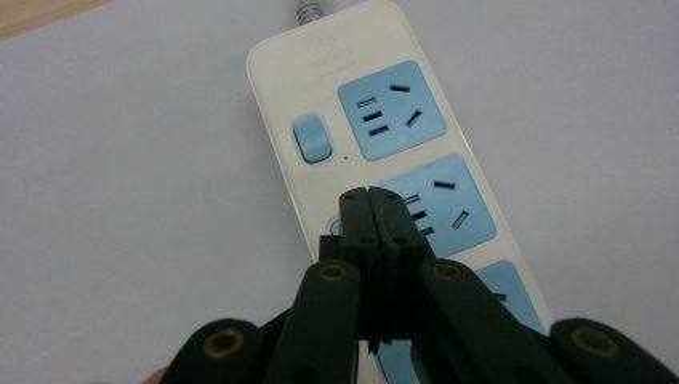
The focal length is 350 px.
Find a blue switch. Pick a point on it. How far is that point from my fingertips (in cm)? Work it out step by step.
Where the fingertips would meet: at (369, 215), depth ~ 11.4 cm
Blue switch: at (309, 132), depth ~ 13.4 cm
Forward = object depth - fingertip depth = 13.4 - 11.4 = 2.0 cm
Right of the fingertips ~ -2.1 cm
Down from the fingertips ~ -3.1 cm
Distance = sqrt(forward**2 + right**2 + down**2) = sqrt(2.0**2 + (-2.1)**2 + (-3.1)**2) = 4.2 cm
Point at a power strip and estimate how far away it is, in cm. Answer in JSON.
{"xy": [364, 128], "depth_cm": 13.4}
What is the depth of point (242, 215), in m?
0.161
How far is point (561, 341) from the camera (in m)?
0.055
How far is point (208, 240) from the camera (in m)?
0.160
